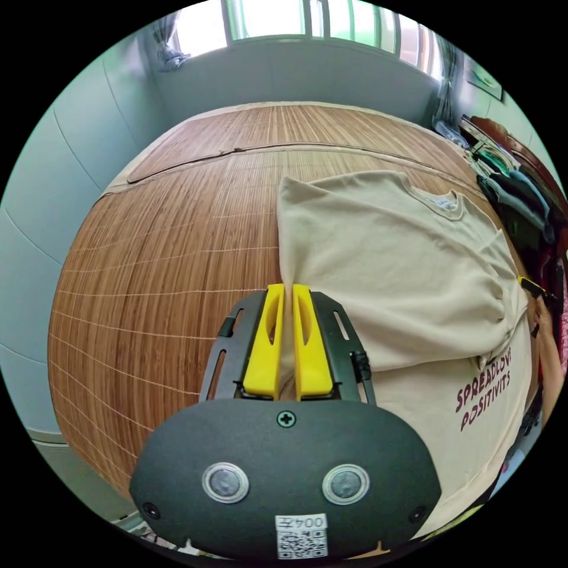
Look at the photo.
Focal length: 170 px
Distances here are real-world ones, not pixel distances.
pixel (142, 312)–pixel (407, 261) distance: 37.9 centimetres
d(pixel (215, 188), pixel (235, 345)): 30.8 centimetres
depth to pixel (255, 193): 25.3 centimetres
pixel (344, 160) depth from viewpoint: 29.1 centimetres
